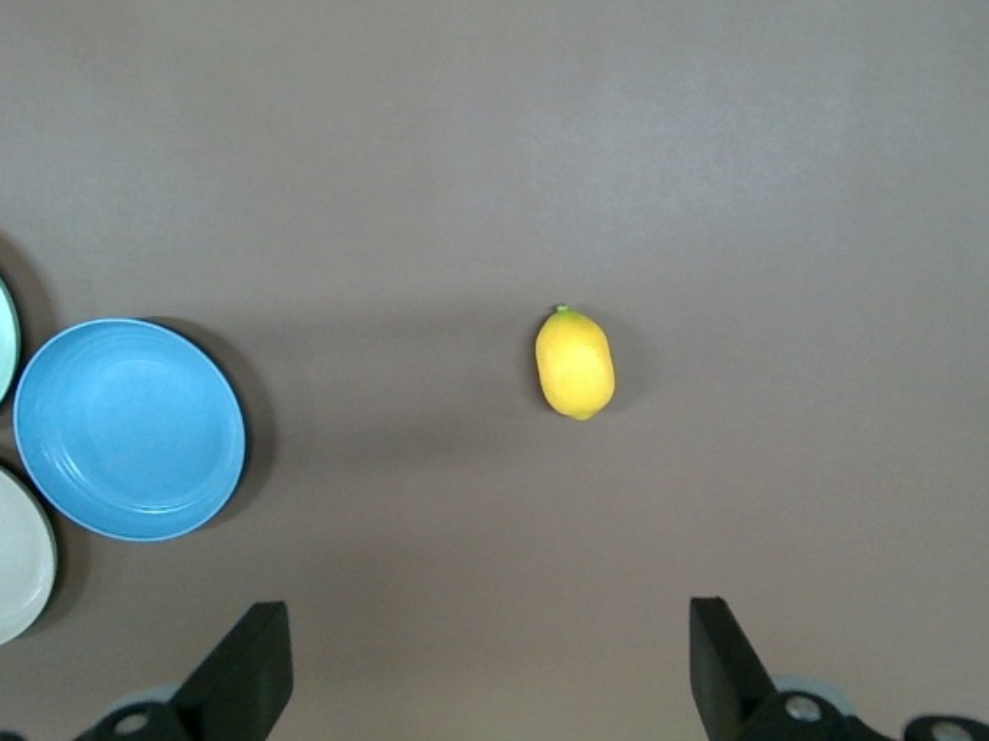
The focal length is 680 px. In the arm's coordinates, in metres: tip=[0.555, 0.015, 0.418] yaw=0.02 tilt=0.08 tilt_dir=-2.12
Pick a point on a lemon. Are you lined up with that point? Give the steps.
Lemon: pixel (573, 350)
Spot straight below the gripper: (538, 347)
Offset right in the image ~ 0.027 m
Offset up in the image ~ 0.000 m
Image right, in the arm's axes = (cos(yaw), sin(yaw)) = (cos(0.02), sin(0.02)) = (1.000, 0.020)
Image up, in the arm's axes = (-sin(yaw), cos(yaw)) = (-0.020, 1.000)
Move = offset right * image right + offset up * image up = 0.027 * (1.000, 0.020) + 0.000 * (-0.020, 1.000) = (0.027, 0.001) m
New position = tip + move = (0.555, 0.015) + (0.027, 0.001) = (0.582, 0.016) m
Distance to move = sqrt(0.027**2 + 0.001**2) = 0.027 m
Lined up (within 0.02 m)? 0.027 >= 0.02, so no
